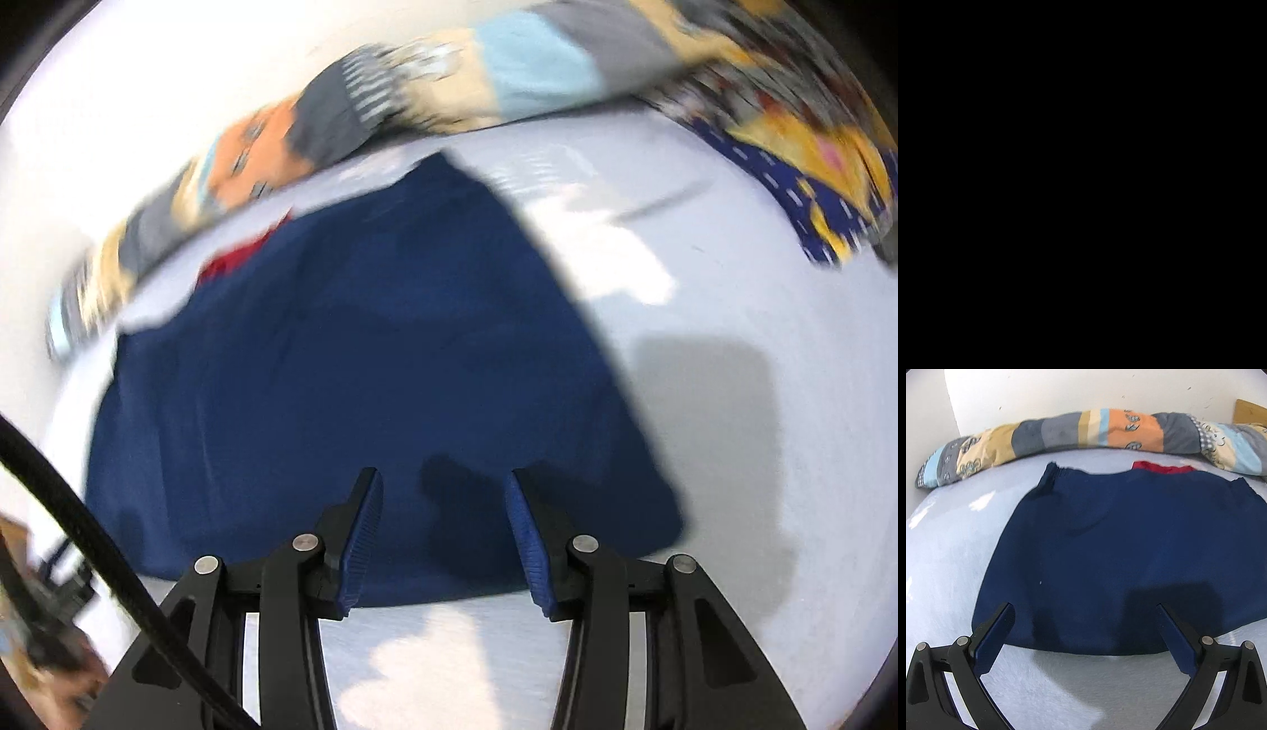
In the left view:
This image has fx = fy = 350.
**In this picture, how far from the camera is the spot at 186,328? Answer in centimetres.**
About 26.8 centimetres

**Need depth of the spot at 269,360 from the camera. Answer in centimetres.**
About 20.2 centimetres

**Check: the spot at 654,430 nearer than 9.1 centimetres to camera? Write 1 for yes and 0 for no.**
0

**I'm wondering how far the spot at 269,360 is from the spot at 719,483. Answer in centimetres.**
About 26.2 centimetres

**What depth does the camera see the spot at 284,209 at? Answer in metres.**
About 0.384 metres

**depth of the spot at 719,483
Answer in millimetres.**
About 118 millimetres

